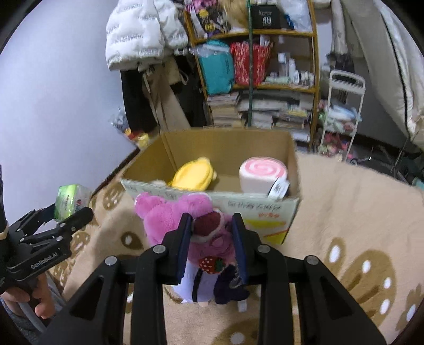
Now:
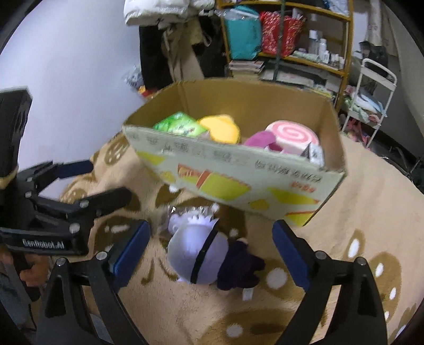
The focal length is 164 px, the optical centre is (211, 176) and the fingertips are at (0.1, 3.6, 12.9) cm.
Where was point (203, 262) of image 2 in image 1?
[200, 284]
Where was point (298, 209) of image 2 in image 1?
[272, 231]
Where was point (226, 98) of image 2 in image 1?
[204, 144]
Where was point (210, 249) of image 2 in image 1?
[204, 273]
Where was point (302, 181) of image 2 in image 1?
[266, 211]
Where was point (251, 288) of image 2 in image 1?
[244, 300]
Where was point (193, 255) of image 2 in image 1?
[191, 279]
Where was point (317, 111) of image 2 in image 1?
[283, 145]
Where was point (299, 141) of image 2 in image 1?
[268, 174]
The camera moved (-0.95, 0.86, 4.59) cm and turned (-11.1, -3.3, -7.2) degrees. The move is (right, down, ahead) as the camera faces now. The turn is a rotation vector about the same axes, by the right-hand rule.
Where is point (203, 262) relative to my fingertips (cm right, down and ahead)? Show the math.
Match in image 1: (200, 284)
Lens distortion: too large to triangulate
Estimated depth ≈ 13.9 cm
Right of the camera ≈ -0.7 cm
Down from the camera ≈ 8.1 cm
Offset = (right, down, depth) - fingertips = (-0.7, 8.1, 13.9) - (0.1, 3.6, 12.9) = (-0.8, 4.5, 1.0) cm
Between the fingers? no
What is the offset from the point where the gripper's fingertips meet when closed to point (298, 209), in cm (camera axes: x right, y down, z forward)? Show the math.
Match in image 1: (272, 231)
Lens distortion: too large to triangulate
Estimated depth ≈ 15.0 cm
Right of the camera ≈ 9.1 cm
Down from the camera ≈ 3.4 cm
Offset = (right, down, depth) - fingertips = (9.1, 3.4, 15.0) - (0.1, 3.6, 12.9) = (9.0, -0.2, 2.1) cm
Between the fingers? no
